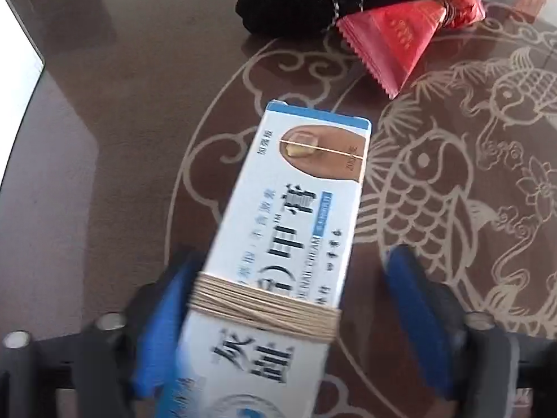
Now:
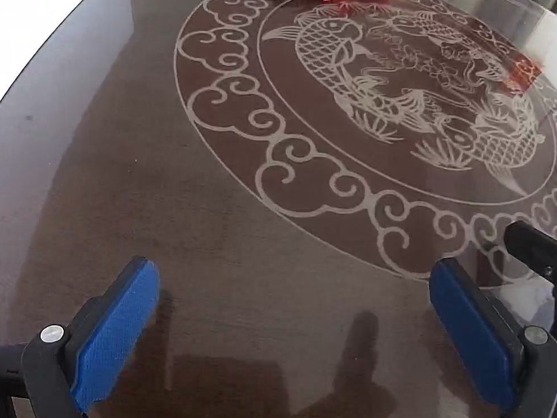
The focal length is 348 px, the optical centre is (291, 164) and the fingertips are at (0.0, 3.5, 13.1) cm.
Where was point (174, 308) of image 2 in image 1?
out of view
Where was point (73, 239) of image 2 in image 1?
out of view
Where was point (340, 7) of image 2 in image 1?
[417, 99]
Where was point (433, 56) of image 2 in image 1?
out of view
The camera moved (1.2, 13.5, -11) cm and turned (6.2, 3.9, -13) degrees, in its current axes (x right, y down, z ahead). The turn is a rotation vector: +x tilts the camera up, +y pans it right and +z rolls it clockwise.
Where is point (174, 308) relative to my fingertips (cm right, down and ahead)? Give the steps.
Same point in image 1: out of view, so can't triangulate
Depth: about 12.1 cm
Right of the camera: about -4.5 cm
Down from the camera: about 5.6 cm
Offset = (right, down, depth) - fingertips = (-4.5, 5.6, 12.1) - (0.0, 3.5, 13.1) = (-4.5, 2.1, -1.0) cm
Between the fingers? no
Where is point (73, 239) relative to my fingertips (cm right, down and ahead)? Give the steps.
Same point in image 1: out of view, so can't triangulate
Depth: about 12.7 cm
Right of the camera: about -9.4 cm
Down from the camera: about 3.3 cm
Offset = (right, down, depth) - fingertips = (-9.4, 3.3, 12.7) - (0.0, 3.5, 13.1) = (-9.4, -0.2, -0.4) cm
Between the fingers? no
